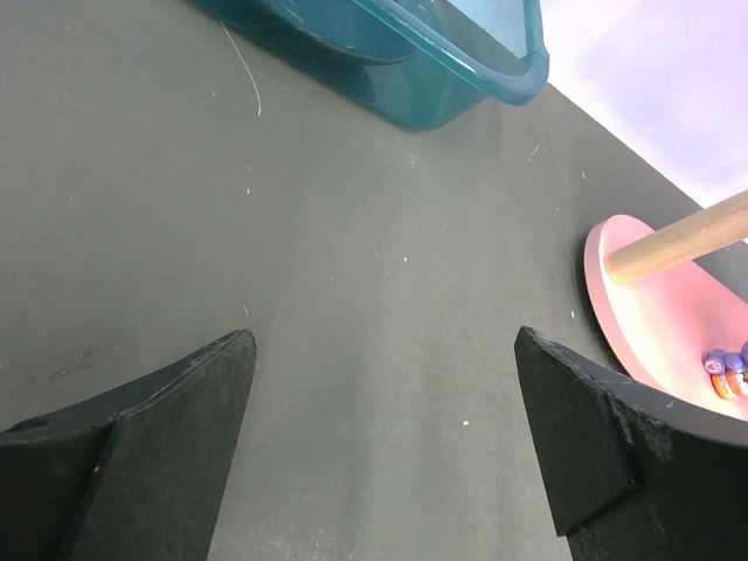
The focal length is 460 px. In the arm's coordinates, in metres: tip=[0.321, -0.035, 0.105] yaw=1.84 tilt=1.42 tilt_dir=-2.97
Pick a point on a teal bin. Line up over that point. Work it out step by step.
Teal bin: pixel (418, 61)
Spot straight below the gripper: (281, 399)
Offset right in the image ≈ 0.039 m
Offset up in the image ≈ 0.204 m
Image right, in the arm's axes = (cos(yaw), sin(yaw)) = (cos(1.84), sin(1.84)) = (-0.266, 0.964)
Image up, in the arm's axes = (-sin(yaw), cos(yaw)) = (-0.964, -0.266)
Move = offset right × image right + offset up × image up = 0.039 × (-0.266, 0.964) + 0.204 × (-0.964, -0.266) = (-0.207, -0.017) m
New position = tip + move = (0.321, -0.035) + (-0.207, -0.017) = (0.114, -0.052) m
Length of the move = √((-0.207)² + (-0.017)²) = 0.208 m
Lined up before moving (within 0.02 m)? 0.208 ≥ 0.02, so no
